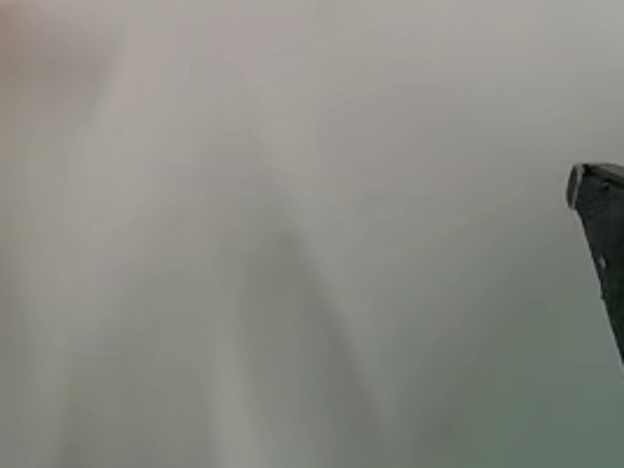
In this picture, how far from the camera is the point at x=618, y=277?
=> ~10.1 centimeters
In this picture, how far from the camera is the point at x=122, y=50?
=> ~21.8 centimeters
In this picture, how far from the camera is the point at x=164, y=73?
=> ~21.5 centimeters
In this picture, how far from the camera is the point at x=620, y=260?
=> ~10.0 centimeters
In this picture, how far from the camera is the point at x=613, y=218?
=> ~10.2 centimeters
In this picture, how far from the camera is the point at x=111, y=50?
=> ~21.8 centimeters
